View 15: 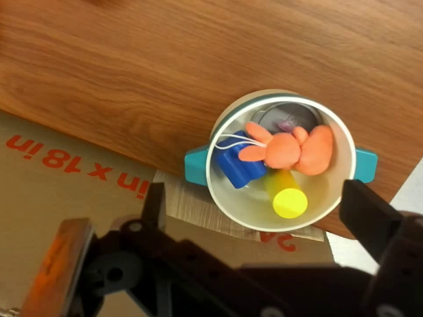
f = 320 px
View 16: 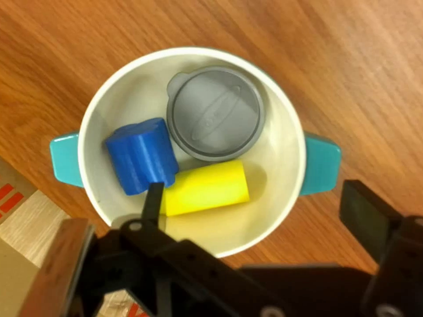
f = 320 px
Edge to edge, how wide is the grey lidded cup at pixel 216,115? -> 6.6 cm
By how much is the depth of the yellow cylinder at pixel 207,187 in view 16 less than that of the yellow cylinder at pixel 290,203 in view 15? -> 6.6 cm
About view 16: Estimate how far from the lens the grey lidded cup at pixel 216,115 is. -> 21.9 cm
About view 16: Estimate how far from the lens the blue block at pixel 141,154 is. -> 20.0 cm
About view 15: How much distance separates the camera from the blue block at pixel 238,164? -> 29.8 cm
